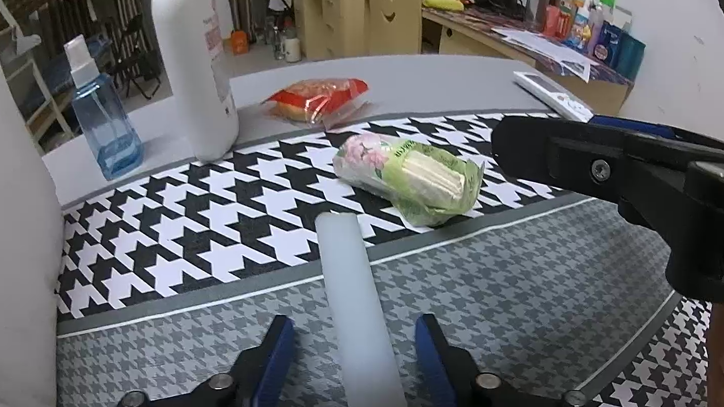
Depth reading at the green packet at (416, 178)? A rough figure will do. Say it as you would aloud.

fifteen centimetres

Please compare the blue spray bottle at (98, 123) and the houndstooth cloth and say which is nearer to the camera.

the houndstooth cloth

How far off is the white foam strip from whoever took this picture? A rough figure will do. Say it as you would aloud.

thirteen centimetres

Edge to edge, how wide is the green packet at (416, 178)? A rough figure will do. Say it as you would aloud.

four centimetres

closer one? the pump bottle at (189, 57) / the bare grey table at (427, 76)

the pump bottle

